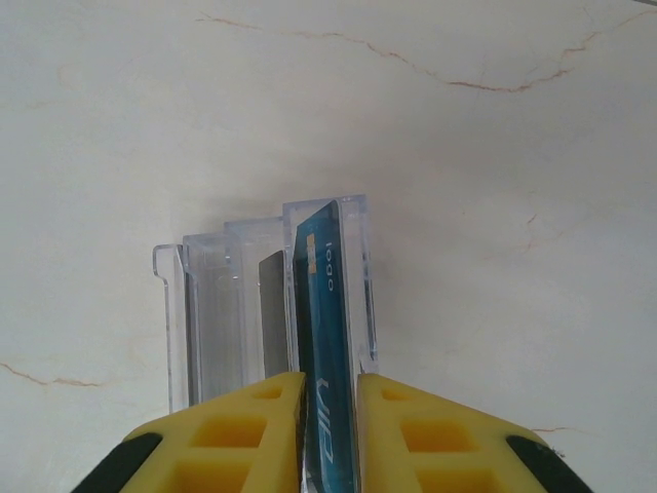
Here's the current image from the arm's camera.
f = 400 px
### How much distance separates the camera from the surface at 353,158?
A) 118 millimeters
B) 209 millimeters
B)

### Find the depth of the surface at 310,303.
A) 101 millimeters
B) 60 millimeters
A)

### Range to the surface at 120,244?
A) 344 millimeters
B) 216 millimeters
B)

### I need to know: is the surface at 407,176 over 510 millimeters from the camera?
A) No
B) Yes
A)

